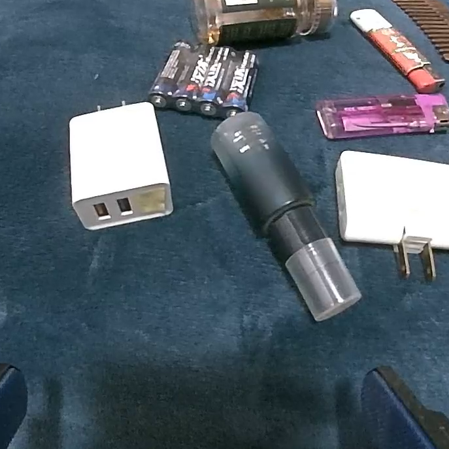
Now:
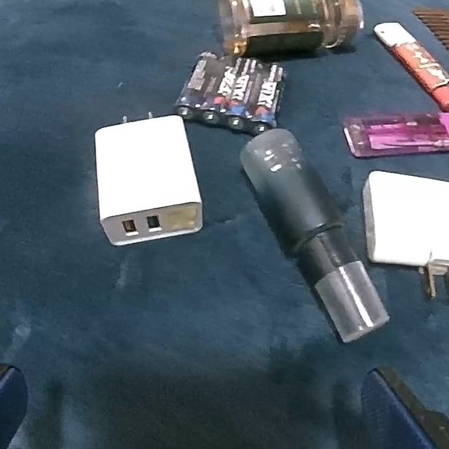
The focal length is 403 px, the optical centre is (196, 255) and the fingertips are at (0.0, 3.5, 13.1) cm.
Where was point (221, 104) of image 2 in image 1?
[193, 91]
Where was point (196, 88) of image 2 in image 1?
[169, 77]
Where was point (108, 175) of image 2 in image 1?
[80, 162]
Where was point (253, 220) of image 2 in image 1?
[224, 202]
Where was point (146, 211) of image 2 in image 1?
[116, 194]
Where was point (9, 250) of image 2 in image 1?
out of view
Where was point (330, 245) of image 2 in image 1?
[299, 223]
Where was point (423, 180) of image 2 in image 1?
[397, 158]
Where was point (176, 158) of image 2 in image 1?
[147, 143]
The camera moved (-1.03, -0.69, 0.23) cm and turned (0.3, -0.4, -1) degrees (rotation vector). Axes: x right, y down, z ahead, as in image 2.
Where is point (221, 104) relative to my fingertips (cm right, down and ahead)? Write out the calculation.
Same point in image 1: (193, 91)
Lens distortion: too large to triangulate
Estimated depth ≈ 19.0 cm
Right of the camera ≈ 1.3 cm
Down from the camera ≈ -7.5 cm
From the fingertips = (right, down, depth) − fingertips = (1.3, -7.5, 19.0) − (0.0, 3.5, 13.1) = (1.3, -11.0, 5.9) cm
Between the fingers? no
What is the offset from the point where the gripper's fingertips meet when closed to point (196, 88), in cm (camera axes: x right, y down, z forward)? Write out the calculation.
Same point in image 1: (169, 77)
Lens distortion: large, but it mostly cancels out here
With the camera's turn undone = (169, 77) rotated by (-0.3, 0.4, 1) degrees = (175, 79)
Shift in x = 175 − 196 = -21 px
Pixels from centre = 175 − 196 = -21 px
Depth = (focal length × move right − pixels from centre × move ahead) ÷ shift = (403 × (-1.03) − (-21) × 0.23) ÷ (-21) = (-415.09 − (-4.83)) ÷ (-21) = -410.26 ÷ (-21) = 19.5 cm
Right of the camera ≈ 0.0 cm
Down from the camera ≈ -8.6 cm
From the fingertips = (right, down, depth) − fingertips = (0.0, -8.6, 19.5) − (0.0, 3.5, 13.1) = (0.0, -12.1, 6.4) cm
Between the fingers? no
